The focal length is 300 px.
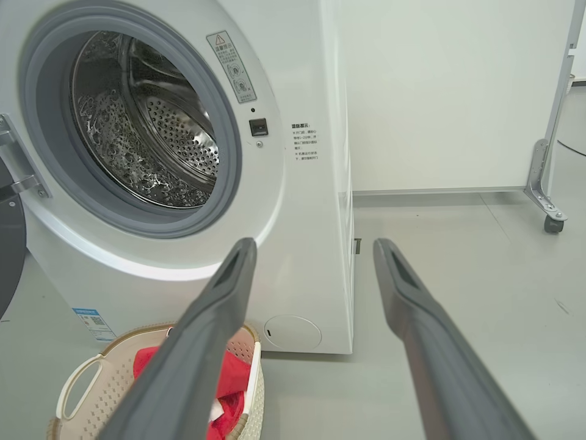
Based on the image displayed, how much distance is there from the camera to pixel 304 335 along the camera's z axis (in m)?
0.535

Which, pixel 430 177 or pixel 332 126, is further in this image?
pixel 430 177

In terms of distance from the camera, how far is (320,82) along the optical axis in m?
0.313

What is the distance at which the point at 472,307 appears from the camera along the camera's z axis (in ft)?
2.062

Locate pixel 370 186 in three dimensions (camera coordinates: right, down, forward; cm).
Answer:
(26.5, -11.6, 102.6)

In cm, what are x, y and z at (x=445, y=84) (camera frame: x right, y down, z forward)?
(42.3, -37.6, 81.6)

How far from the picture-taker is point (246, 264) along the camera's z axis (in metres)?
0.089

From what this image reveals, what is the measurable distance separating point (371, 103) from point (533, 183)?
1.858 ft

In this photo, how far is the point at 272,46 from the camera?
0.302 meters

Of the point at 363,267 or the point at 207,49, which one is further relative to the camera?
the point at 363,267

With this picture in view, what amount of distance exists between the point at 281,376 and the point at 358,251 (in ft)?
1.350

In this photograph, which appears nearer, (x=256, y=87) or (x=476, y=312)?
(x=256, y=87)

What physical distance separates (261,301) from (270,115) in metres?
0.302

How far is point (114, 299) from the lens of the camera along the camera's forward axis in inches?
22.58

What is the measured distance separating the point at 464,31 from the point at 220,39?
28.76 inches

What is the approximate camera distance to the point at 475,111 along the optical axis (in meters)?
0.836

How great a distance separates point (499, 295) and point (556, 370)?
185 mm

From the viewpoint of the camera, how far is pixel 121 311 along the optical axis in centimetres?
59.2

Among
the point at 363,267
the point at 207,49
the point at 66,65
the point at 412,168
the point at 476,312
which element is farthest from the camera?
the point at 412,168

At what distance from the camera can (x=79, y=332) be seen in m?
0.746

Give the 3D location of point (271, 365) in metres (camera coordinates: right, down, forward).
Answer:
(-0.042, 0.279, 0.579)

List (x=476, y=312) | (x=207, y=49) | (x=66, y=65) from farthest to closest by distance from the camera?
(x=476, y=312), (x=66, y=65), (x=207, y=49)

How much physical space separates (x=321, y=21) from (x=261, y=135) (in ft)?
0.447
